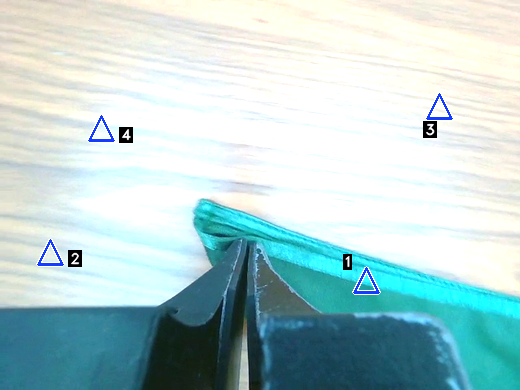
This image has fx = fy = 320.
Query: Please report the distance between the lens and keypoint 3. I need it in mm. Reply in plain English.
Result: The photo places keypoint 3 at a depth of 160 mm.
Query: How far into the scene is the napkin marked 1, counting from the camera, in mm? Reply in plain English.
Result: Relative to the camera, the napkin marked 1 sits at a depth of 156 mm.
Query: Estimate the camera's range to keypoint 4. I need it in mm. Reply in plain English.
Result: The distance from the camera to keypoint 4 is 149 mm.
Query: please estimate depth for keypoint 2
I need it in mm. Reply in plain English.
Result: The camera's distance to keypoint 2 comes out to 148 mm.
